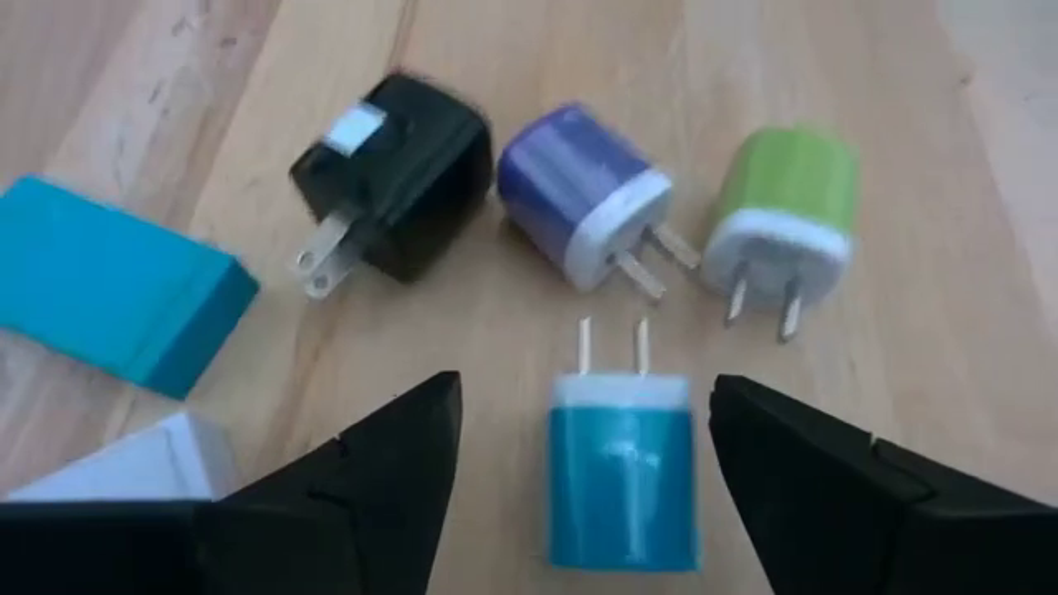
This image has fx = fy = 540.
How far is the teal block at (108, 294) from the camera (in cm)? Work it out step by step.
Real span: about 3.4 cm
Edges: (82, 360), (139, 218)
Span in pixels = sqrt((139 - 82)^2 + (360 - 218)^2) = 153 px
Depth = focal length * real span / span in pixels = 540 * 3.4 / 153 = 12.0 cm
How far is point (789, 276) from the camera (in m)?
0.124
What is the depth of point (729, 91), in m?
0.170
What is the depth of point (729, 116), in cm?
16.6
